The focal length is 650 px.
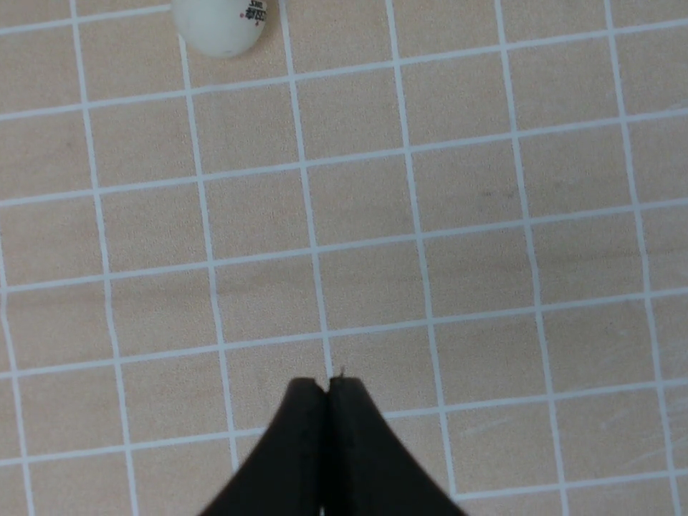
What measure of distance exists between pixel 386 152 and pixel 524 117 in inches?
2.49

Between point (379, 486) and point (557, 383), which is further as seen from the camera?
point (557, 383)

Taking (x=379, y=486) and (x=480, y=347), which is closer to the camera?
(x=379, y=486)

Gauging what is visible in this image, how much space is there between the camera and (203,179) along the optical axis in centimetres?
29.3

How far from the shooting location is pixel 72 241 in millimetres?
291

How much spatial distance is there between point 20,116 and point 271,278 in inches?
5.41

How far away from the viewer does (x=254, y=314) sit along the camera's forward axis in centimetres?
29.1

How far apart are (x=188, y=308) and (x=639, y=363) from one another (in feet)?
0.665

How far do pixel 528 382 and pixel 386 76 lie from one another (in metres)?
0.152

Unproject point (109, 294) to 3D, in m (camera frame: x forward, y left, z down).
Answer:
(0.291, 0.107, 0.017)

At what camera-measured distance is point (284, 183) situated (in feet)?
0.964

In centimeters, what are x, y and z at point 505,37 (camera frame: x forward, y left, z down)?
(29.8, -7.2, -9.9)

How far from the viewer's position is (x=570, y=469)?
292mm

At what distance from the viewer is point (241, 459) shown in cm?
28.9

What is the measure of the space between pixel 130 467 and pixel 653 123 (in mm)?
281

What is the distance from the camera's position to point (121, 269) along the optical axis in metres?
0.291

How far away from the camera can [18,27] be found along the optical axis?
0.965 feet

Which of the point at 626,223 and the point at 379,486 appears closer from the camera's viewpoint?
the point at 379,486

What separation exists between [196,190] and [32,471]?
147 millimetres

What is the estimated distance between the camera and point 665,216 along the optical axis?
296 mm

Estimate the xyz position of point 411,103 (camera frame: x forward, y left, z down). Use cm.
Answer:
(29.6, -3.0, -7.0)
